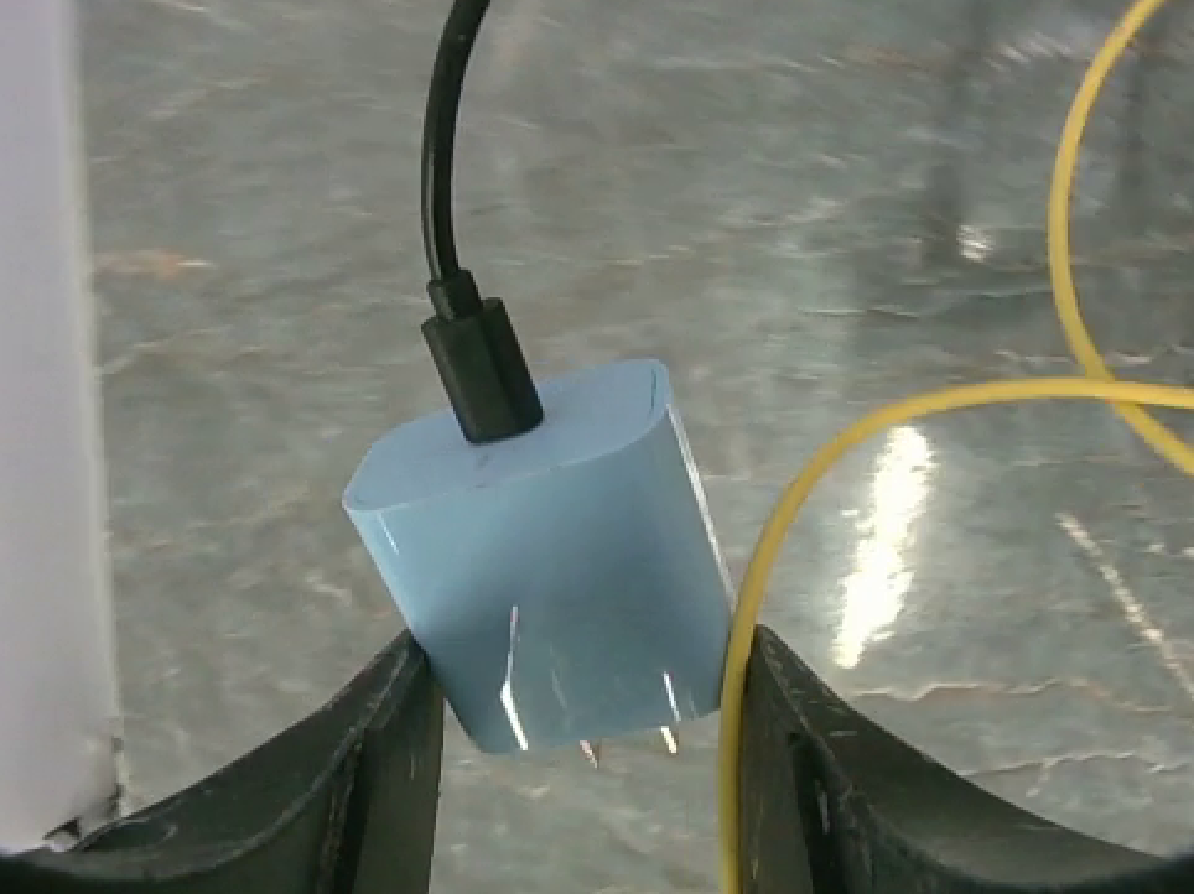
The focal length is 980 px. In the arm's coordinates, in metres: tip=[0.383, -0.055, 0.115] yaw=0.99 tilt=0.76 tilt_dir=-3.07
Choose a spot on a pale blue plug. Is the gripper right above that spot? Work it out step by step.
Pale blue plug: at (548, 560)
Going straight down, the gripper lands at: (592, 648)
Error right in the image ≈ 0.008 m (measured parallel to the ground, though from here the point appears left of the landing spot)
Error up in the image ≈ 0.022 m
Image right, in the arm's axes = (cos(yaw), sin(yaw)) = (cos(0.99), sin(0.99)) = (0.549, 0.836)
Image up, in the arm's axes = (-sin(yaw), cos(yaw)) = (-0.836, 0.549)
Move = error right × image right + error up × image up = 0.008 × (0.549, 0.836) + 0.022 × (-0.836, 0.549) = (-0.014, 0.019) m
Goal = tip + move = (0.383, -0.055) + (-0.014, 0.019) = (0.369, -0.036) m
Distance to move = √((-0.014)² + 0.019²) = 0.024 m
Lined up (within 0.02 m)? 0.024 ≥ 0.02, so no
